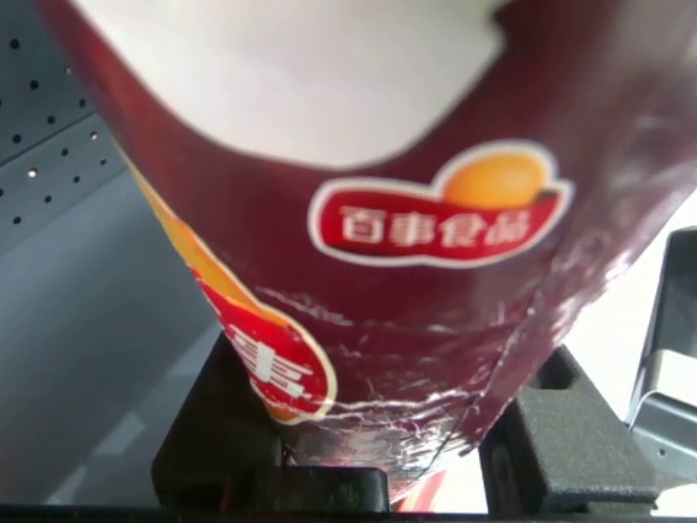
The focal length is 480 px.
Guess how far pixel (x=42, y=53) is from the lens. 0.262m
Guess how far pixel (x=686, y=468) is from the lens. 0.364m
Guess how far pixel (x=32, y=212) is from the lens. 0.288m
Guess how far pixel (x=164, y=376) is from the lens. 0.250m
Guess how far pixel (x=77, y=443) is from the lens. 0.220m
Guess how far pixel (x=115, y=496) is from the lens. 0.208m
